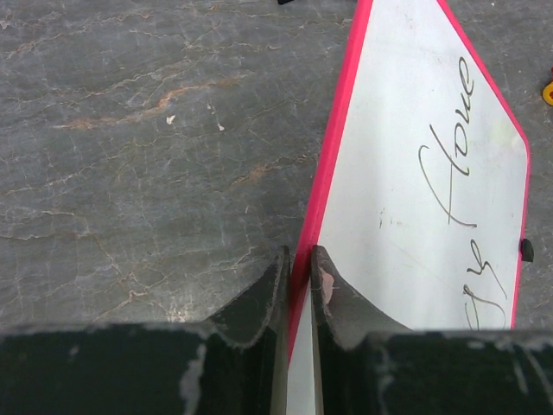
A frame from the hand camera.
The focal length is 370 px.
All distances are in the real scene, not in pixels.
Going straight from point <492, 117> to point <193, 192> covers twenty-six centimetres.
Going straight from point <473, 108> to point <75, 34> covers thirty-seven centimetres.
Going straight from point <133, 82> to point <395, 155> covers twenty-eight centimetres.
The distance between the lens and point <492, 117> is twenty-nine centimetres.
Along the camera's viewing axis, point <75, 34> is thirty-seven centimetres out.
